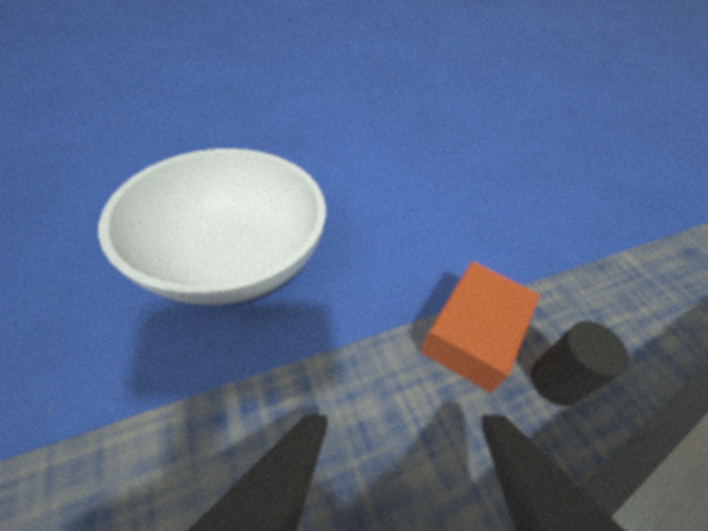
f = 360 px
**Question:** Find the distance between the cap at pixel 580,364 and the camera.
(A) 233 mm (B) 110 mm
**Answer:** (B) 110 mm

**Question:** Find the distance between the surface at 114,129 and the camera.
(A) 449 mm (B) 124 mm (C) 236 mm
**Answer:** (C) 236 mm

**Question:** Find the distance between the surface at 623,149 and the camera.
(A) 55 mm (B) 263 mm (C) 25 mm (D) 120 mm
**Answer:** (B) 263 mm

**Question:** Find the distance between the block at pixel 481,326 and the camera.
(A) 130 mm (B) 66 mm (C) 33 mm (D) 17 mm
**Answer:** (A) 130 mm

